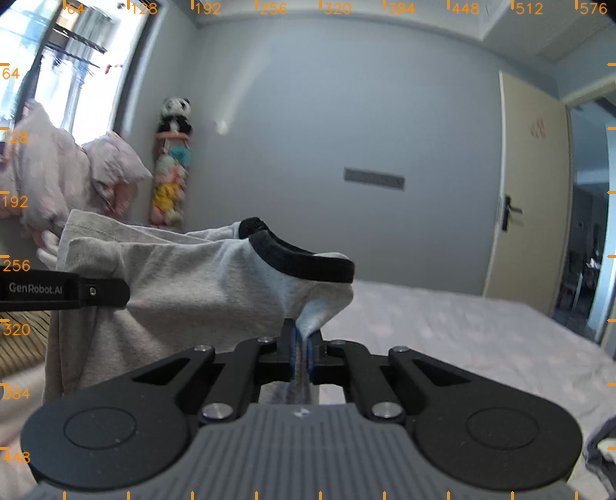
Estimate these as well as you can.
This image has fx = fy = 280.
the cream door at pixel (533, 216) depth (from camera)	1.62m
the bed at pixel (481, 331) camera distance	0.73m
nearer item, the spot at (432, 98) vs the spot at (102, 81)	the spot at (432, 98)
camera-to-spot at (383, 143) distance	1.85m
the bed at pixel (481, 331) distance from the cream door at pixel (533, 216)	1.57m
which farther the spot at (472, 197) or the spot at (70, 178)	the spot at (472, 197)
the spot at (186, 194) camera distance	2.09m
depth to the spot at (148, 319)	0.15m
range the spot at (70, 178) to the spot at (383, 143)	1.92m
